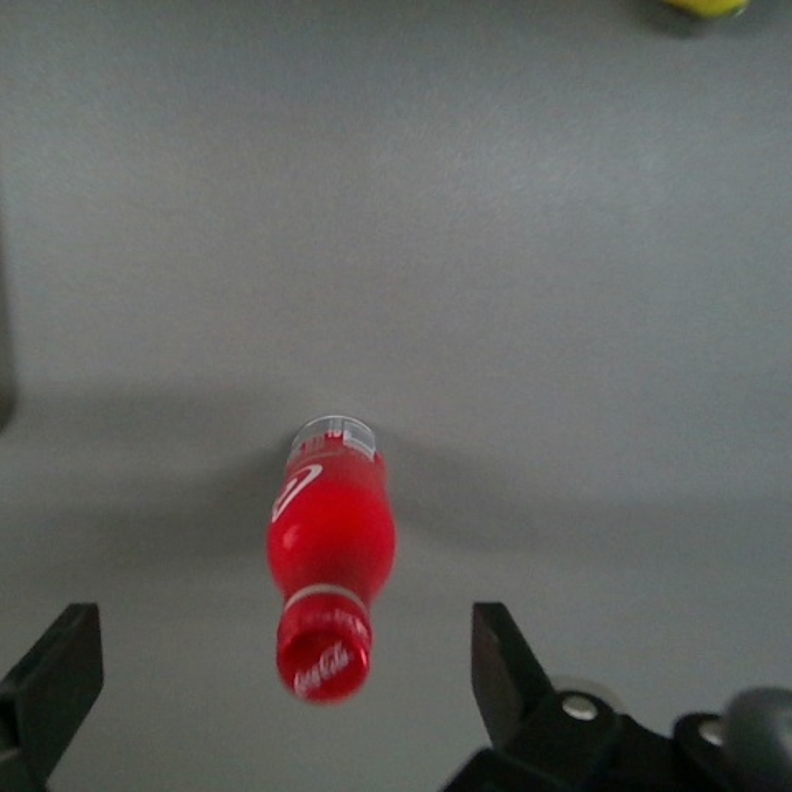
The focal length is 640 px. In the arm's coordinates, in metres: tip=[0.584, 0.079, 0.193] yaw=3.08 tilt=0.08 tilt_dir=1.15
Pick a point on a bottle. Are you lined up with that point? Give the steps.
Bottle: pixel (332, 535)
Where the gripper would land: (302, 481)
Gap right in the picture ≈ 0.013 m
Gap up in the picture ≈ -0.009 m
Picture right, in the arm's axes = (cos(yaw), sin(yaw)) = (cos(3.08), sin(3.08)) = (-0.998, 0.062)
Picture up, in the arm's axes = (-sin(yaw), cos(yaw)) = (-0.062, -0.998)
Move = gap right · picture right + gap up · picture up = 0.013 · (-0.998, 0.062) + (-0.009) · (-0.062, -0.998) = (-0.012, 0.010) m
Goal = tip + move = (0.584, 0.079) + (-0.012, 0.010) = (0.572, 0.089) m
Distance to move = √((-0.012)² + 0.010²) = 0.016 m
Lined up (within 0.02 m)? 0.016 < 0.02, so yes
